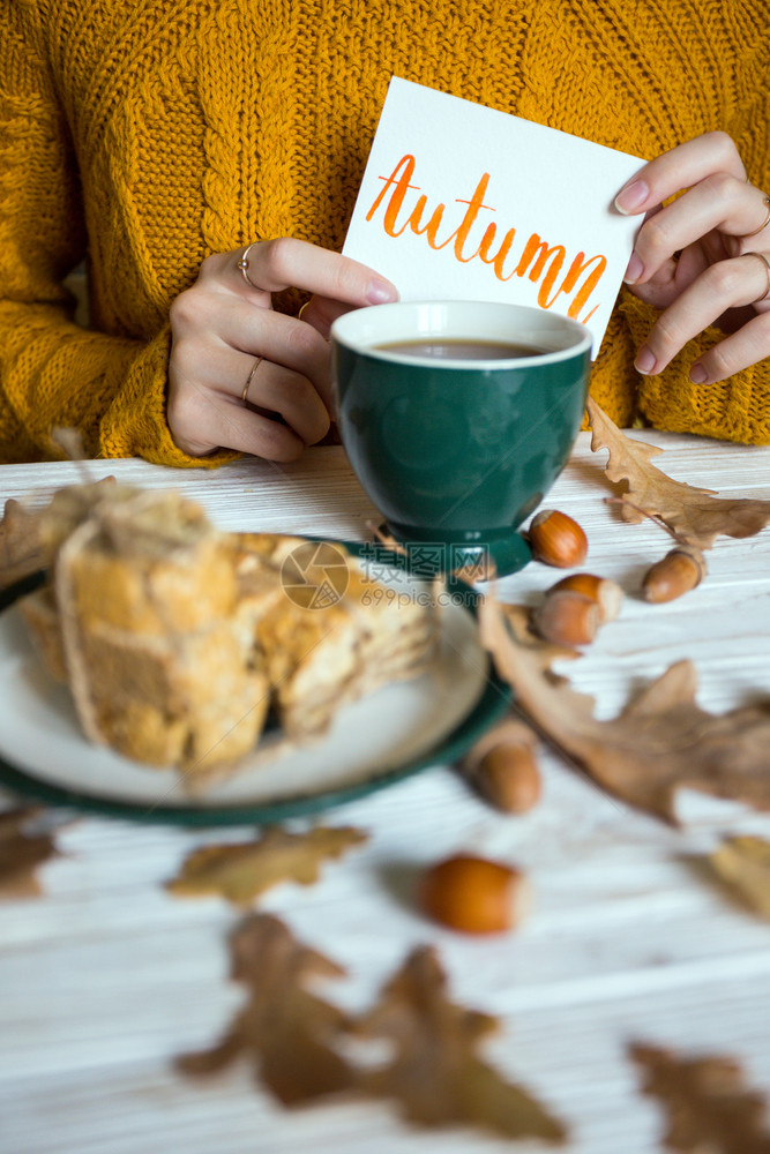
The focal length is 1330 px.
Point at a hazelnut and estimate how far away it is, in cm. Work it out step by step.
Pixel: (475, 894)
Edges: (420, 888), (528, 901)
Span in pixels = sqrt((528 - 420)^2 + (901 - 888)^2) = 109 px
Physical span: about 2.5 cm
Depth = focal length * physical span / span in pixels = 1330 * 2.5 / 109 = 30.5 cm
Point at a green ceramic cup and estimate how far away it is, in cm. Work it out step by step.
Pixel: (458, 419)
Edges: (445, 301), (479, 564)
Span in pixels = sqrt((479 - 445)^2 + (564 - 301)^2) = 265 px
Physical span: about 8.6 cm
Depth = focal length * physical span / span in pixels = 1330 * 8.6 / 265 = 43.2 cm
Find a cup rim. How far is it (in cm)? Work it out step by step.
Pixel: (466, 314)
Edges: (330, 330), (591, 337)
Span in pixels = sqrt((591 - 330)^2 + (337 - 330)^2) = 261 px
Physical span: about 8.9 cm
Depth = focal length * physical span / span in pixels = 1330 * 8.9 / 261 = 45.4 cm
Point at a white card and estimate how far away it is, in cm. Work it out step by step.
Pixel: (491, 208)
Edges: (366, 166), (627, 256)
Span in pixels = sqrt((627 - 366)^2 + (256 - 166)^2) = 276 px
Physical span: about 10.7 cm
Depth = focal length * physical span / span in pixels = 1330 * 10.7 / 276 = 51.6 cm
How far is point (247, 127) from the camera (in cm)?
57.1
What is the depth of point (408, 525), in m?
0.45
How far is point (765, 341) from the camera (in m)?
0.55
